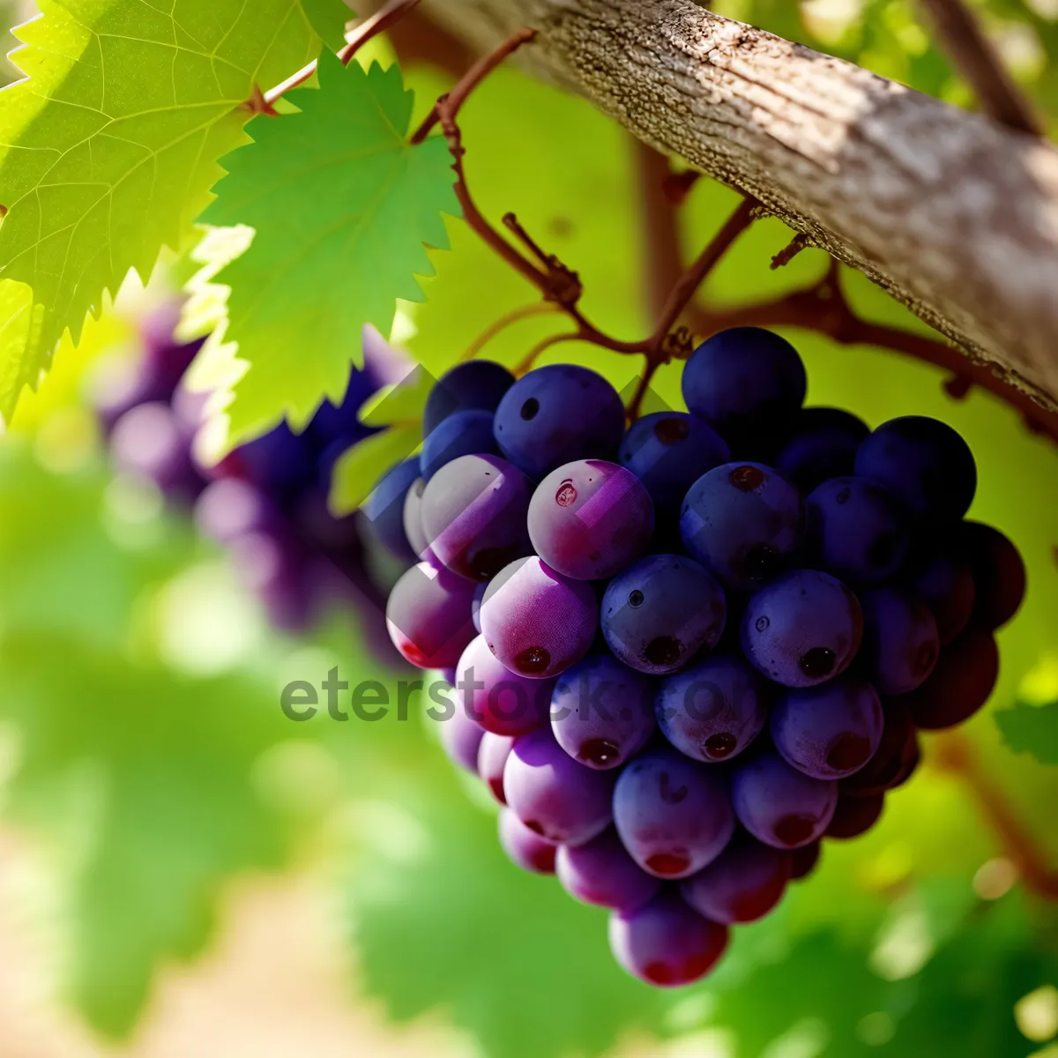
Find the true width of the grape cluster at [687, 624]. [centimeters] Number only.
9.4
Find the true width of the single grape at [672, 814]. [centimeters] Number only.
1.8
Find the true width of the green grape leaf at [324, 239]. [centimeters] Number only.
3.7
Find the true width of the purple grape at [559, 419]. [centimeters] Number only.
1.9
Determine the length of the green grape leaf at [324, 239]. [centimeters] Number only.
6.4
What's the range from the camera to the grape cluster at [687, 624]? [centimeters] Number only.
22.5
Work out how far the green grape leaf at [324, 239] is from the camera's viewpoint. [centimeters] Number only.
26.0
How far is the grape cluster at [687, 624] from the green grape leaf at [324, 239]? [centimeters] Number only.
8.9
